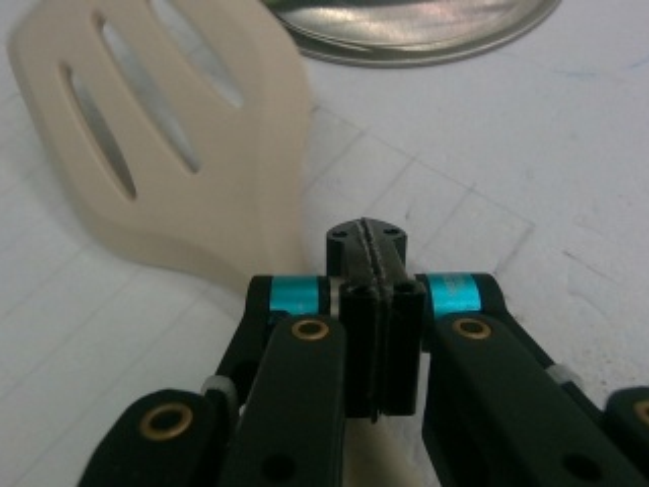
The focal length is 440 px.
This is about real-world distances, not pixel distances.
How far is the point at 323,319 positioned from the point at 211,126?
69 mm

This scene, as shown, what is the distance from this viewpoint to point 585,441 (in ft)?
0.154

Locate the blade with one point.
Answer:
(179, 151)

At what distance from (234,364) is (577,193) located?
10.9 centimetres

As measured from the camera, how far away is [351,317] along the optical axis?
0.073 m

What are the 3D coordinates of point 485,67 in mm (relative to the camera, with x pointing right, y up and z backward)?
(56, 61, -154)

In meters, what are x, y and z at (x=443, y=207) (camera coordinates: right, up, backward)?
(0.034, 0.010, -0.127)

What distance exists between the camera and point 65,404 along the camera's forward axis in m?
0.105

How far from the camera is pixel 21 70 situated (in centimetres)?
13.1

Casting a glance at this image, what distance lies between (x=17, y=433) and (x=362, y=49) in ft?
0.508

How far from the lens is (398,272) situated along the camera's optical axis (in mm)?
77

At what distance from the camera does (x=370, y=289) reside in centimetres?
7.4

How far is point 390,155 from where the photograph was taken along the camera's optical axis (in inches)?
5.41

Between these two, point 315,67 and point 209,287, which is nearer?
point 209,287

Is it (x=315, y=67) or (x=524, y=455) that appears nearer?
(x=524, y=455)

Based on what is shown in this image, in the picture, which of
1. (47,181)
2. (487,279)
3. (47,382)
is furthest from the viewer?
(47,181)

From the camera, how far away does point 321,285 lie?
76mm

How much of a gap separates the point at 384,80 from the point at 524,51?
2.02 inches
